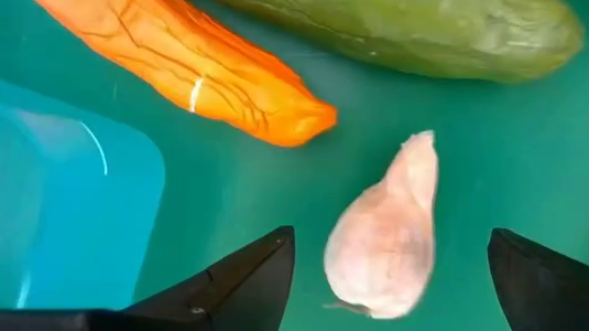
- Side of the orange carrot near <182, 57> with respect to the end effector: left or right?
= left
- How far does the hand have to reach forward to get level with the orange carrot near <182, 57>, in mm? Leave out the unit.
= 47
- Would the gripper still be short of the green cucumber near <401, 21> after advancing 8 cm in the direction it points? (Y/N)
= N
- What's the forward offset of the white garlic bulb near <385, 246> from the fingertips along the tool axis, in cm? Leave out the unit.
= 2.2
